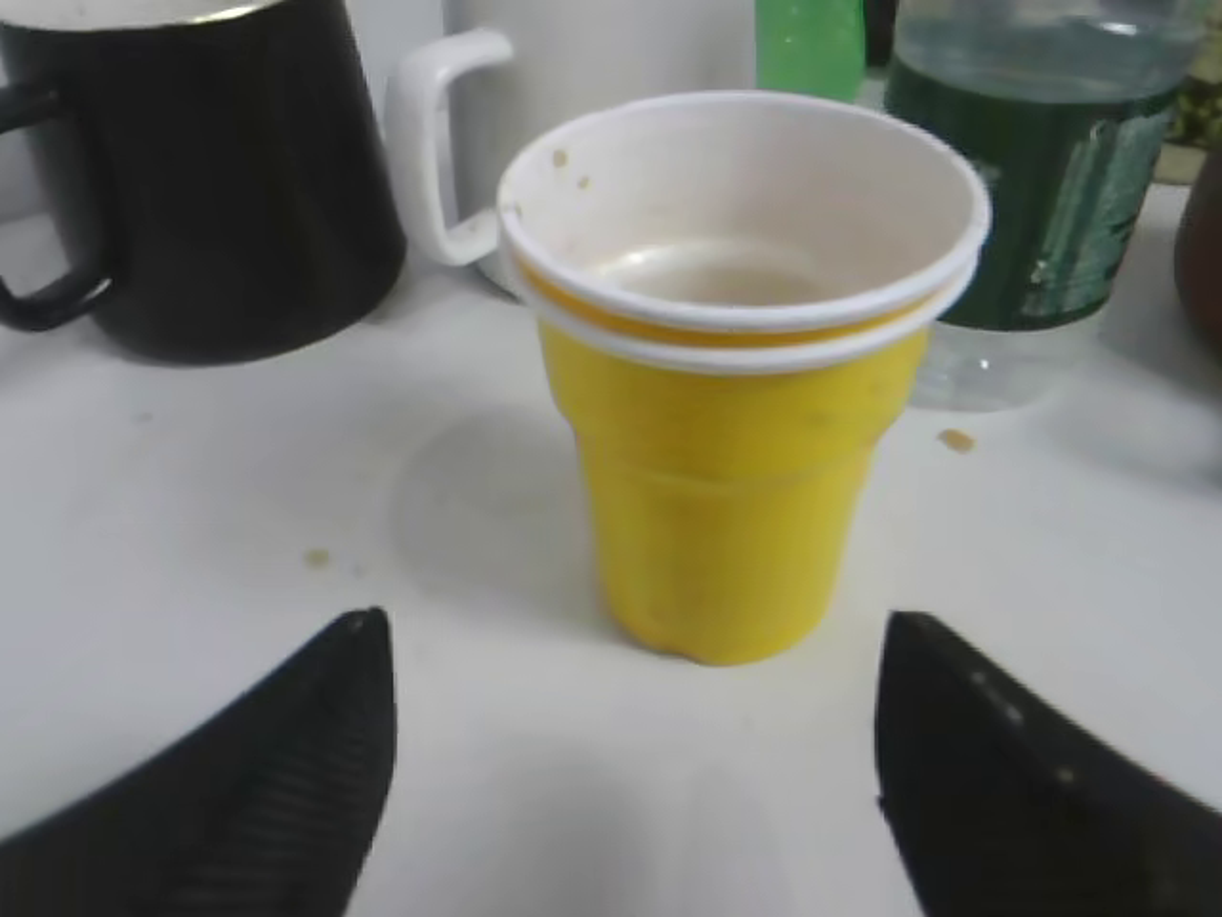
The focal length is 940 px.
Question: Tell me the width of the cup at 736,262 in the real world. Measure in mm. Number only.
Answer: 60

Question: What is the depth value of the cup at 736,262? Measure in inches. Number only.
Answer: 7.0

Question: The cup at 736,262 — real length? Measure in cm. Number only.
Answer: 8.8

